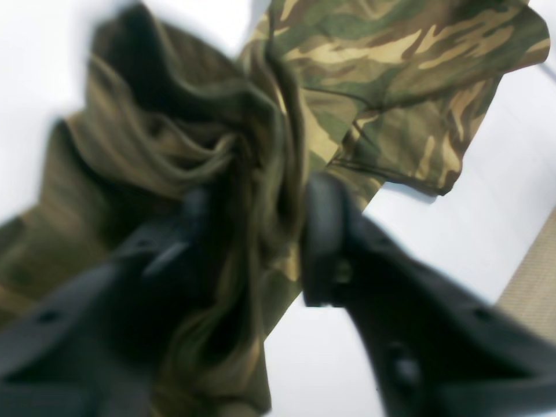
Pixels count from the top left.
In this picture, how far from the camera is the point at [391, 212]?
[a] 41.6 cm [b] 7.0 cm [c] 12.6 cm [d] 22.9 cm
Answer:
[d]
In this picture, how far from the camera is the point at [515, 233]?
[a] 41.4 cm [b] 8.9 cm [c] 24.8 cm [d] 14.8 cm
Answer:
[c]
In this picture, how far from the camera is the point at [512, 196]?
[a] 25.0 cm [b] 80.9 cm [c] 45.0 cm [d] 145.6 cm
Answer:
[a]
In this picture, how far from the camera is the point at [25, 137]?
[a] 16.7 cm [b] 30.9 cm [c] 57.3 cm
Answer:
[a]
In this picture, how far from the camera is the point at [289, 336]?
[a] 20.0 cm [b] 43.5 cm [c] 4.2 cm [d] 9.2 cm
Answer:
[a]
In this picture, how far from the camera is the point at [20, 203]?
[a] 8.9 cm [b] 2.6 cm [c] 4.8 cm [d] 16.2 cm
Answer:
[d]
